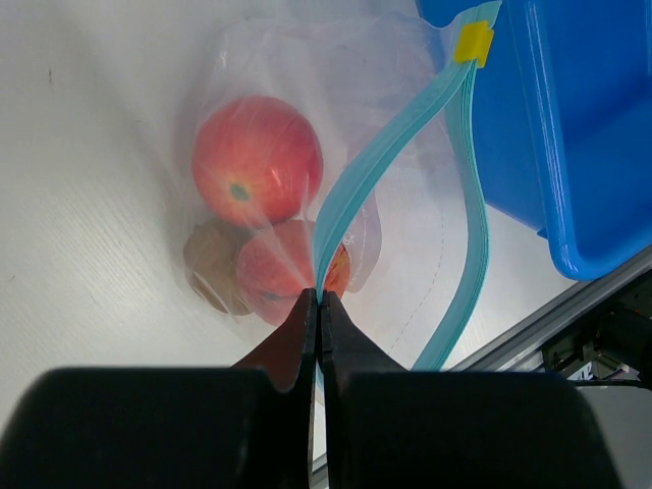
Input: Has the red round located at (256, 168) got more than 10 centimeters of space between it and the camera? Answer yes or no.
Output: Yes
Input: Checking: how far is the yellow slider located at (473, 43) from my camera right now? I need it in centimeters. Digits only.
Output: 13.3
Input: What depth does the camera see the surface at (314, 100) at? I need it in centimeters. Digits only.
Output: 29.3
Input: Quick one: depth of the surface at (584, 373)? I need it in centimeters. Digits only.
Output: 52.4
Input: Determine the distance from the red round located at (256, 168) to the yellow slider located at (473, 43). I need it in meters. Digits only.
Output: 0.121
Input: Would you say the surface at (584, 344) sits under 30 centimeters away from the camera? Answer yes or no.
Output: No
